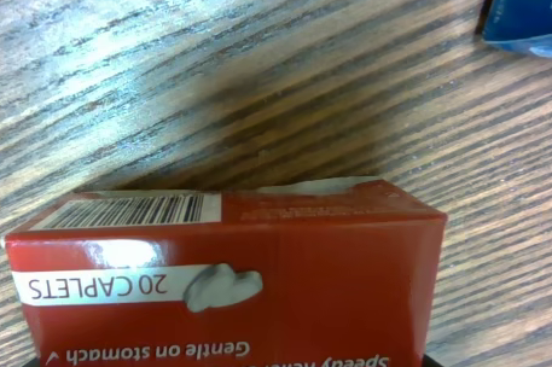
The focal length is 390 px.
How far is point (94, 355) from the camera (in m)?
0.07
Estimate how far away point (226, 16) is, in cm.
7.8
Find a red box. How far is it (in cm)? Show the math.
Pixel: (228, 306)
Opposite edges: (24, 305), (431, 302)
Apparent size = √((431 − 24)² + (305 − 302)²) = 407 px
Actual size ≈ 6.6 cm
Depth = focal length × actual size / apparent size = 390 × 6.6 / 407 = 6.3 cm
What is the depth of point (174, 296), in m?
0.06
